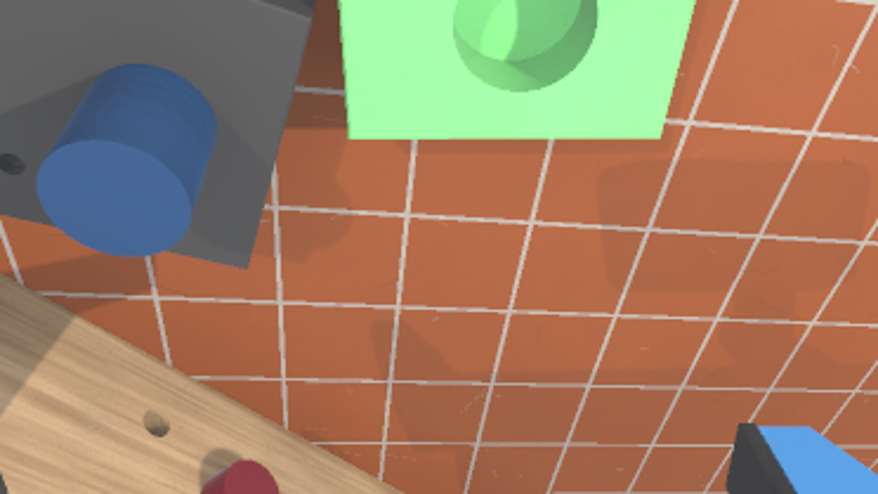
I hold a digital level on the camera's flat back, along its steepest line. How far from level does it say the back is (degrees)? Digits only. 39
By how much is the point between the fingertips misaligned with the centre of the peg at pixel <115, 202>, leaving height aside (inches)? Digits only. 1.6
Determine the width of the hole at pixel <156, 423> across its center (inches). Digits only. 0.3
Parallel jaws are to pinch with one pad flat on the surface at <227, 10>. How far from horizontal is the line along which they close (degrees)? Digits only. 90
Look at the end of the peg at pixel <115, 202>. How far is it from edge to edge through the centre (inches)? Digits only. 0.9
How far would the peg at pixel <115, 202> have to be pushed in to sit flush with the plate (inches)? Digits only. 1.0
